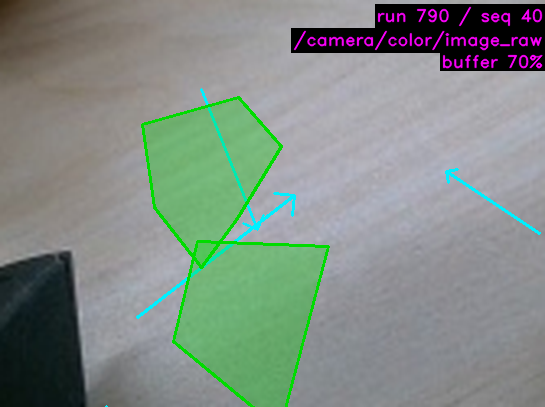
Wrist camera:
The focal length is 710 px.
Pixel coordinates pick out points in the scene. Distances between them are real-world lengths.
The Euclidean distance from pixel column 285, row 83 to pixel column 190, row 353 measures 5.4 cm.
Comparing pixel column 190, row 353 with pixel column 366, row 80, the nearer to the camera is pixel column 190, row 353.
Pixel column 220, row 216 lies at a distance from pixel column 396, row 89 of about 4.1 cm.
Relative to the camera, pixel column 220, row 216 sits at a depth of 12.0 cm.
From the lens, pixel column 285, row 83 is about 13.4 cm away.
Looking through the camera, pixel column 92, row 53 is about 14.0 cm away.
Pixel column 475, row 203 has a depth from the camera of 11.9 cm.
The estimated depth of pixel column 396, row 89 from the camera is 13.2 cm.
